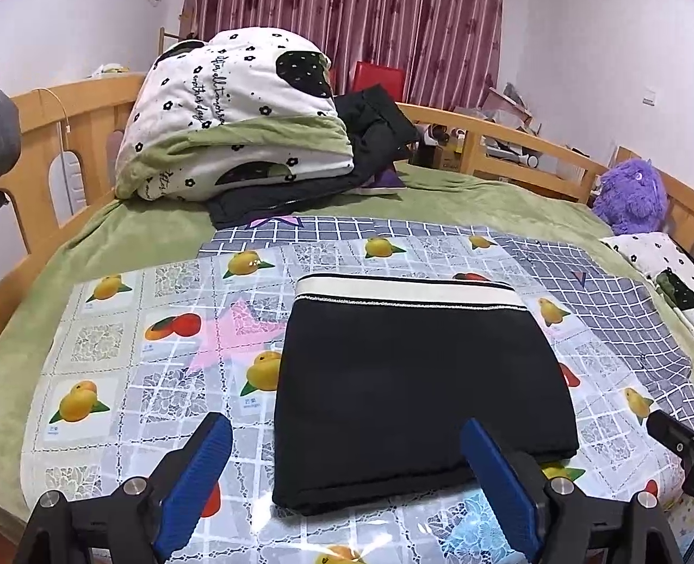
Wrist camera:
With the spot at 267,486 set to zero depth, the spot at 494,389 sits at 6.7 centimeters.
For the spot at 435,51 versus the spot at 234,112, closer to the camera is the spot at 234,112.
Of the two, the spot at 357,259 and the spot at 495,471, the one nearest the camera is the spot at 495,471.
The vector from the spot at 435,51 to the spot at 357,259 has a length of 233.1 centimeters.
